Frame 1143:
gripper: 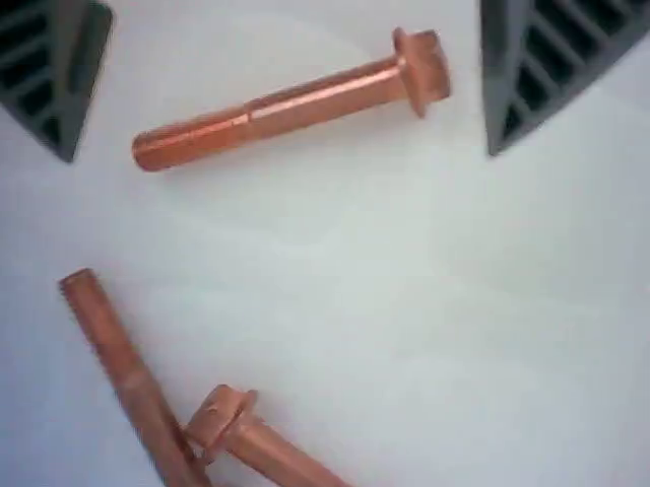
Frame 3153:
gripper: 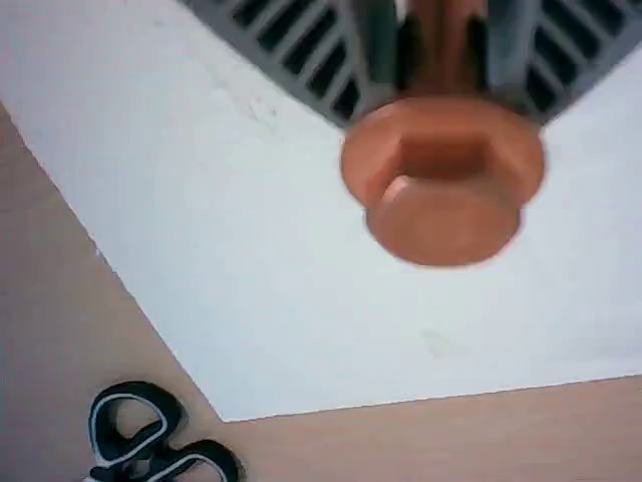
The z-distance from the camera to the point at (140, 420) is 207 mm.
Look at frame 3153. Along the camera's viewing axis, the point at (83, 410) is 205 mm out.
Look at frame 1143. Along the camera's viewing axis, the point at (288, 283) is 227 mm out.
